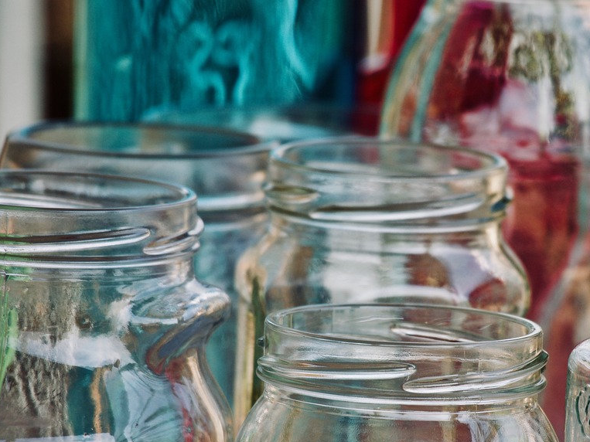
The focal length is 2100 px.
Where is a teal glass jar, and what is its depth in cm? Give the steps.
Location: (174, 163)
Endpoints: (46, 122), (245, 246)
Size in pixels = sqrt((245 - 46)^2 + (246 - 122)^2) = 234 px
Actual size: about 6.6 cm
Depth = focal length * actual size / size in pixels = 2100 * 6.6 / 234 = 59.2 cm
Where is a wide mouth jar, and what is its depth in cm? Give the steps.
Location: (403, 353)
Endpoints: (264, 349), (545, 359)
Size in pixels = sqrt((545 - 264)^2 + (359 - 349)^2) = 281 px
Actual size: about 6.4 cm
Depth = focal length * actual size / size in pixels = 2100 * 6.4 / 281 = 47.8 cm
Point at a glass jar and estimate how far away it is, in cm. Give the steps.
Location: (375, 236)
Endpoints: (238, 271), (506, 202)
Size in pixels = sqrt((506 - 238)^2 + (271 - 202)^2) = 277 px
Actual size: about 7.4 cm
Depth = focal length * actual size / size in pixels = 2100 * 7.4 / 277 = 56.1 cm
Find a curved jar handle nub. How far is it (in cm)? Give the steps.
Location: (180, 320)
Endpoints: (145, 351), (221, 291)
Size in pixels = sqrt((221 - 145)^2 + (351 - 291)^2) = 97 px
Actual size: about 2.4 cm
Depth = focal length * actual size / size in pixels = 2100 * 2.4 / 97 = 52.0 cm
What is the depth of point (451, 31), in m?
0.636
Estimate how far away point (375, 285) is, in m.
0.555
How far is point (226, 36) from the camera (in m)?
0.713
